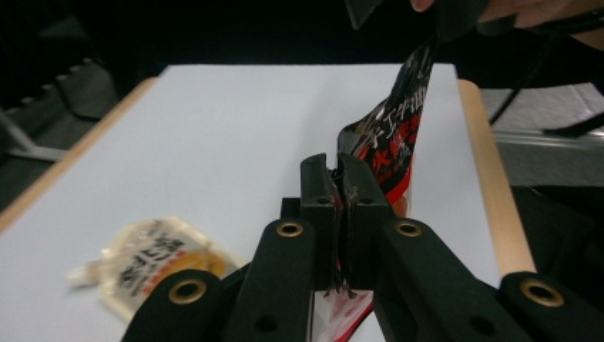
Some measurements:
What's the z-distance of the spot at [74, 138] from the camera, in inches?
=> roughly 62.5in
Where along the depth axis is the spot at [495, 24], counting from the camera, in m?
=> roughly 0.209m
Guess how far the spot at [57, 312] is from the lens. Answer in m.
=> roughly 0.268m
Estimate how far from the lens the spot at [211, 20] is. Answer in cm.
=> roughly 116.7cm
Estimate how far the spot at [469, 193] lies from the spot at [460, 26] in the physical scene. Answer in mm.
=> roughly 233mm
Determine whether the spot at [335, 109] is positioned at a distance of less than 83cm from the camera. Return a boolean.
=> true
